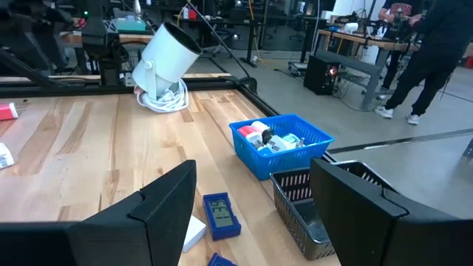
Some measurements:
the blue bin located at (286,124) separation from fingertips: 39.0 centimetres
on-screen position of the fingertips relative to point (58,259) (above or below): above
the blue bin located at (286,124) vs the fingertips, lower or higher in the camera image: higher
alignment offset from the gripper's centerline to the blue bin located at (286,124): right by 9.1 centimetres / down by 9.9 centimetres
